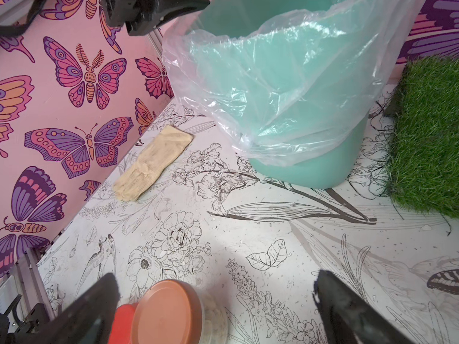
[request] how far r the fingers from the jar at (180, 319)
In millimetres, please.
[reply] 164 millimetres
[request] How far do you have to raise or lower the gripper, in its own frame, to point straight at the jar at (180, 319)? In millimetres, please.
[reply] down 145 millimetres
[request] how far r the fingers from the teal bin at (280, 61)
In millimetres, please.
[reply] 163 millimetres
